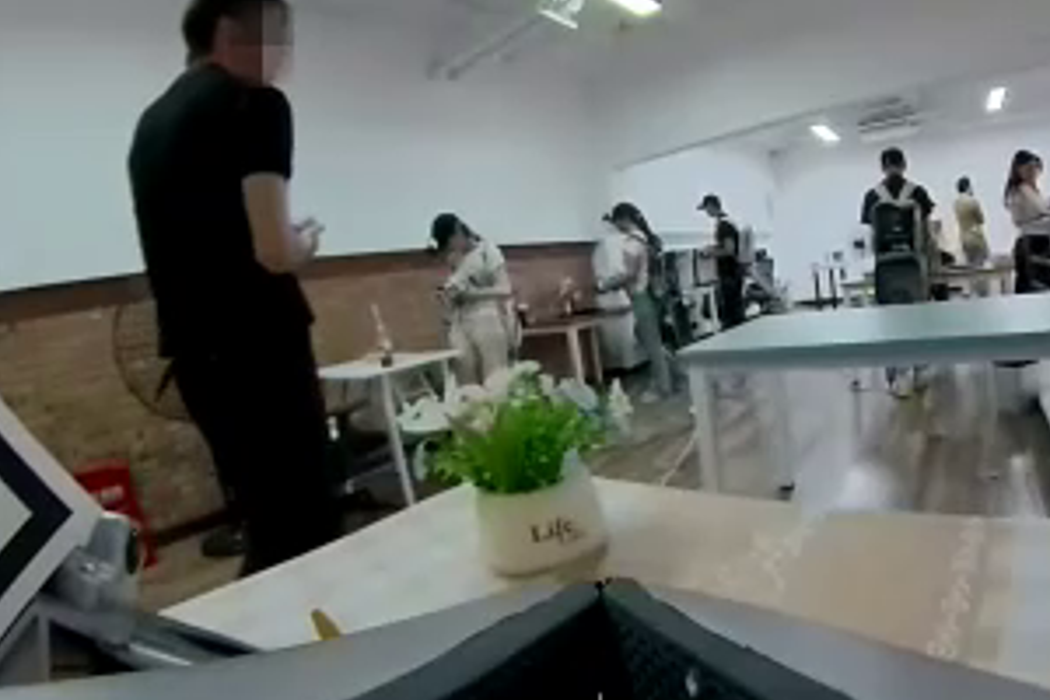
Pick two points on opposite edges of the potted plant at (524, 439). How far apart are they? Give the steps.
Actual span ≈ 15.0 cm
Edge pixels: (501, 374), (568, 562)
Span in pixels = √((568 - 501)² + (562 - 374)²) = 200 px
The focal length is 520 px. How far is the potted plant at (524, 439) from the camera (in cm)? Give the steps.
Depth = focal length · actual span / span in pixels = 520 · 15.0 / 200 = 39.0 cm
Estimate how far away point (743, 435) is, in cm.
243.7
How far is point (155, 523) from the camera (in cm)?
187.0
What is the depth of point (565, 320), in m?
3.835
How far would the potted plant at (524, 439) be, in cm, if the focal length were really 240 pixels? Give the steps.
Depth = focal length · actual span / span in pixels = 240 · 15.0 / 200 = 18.0 cm
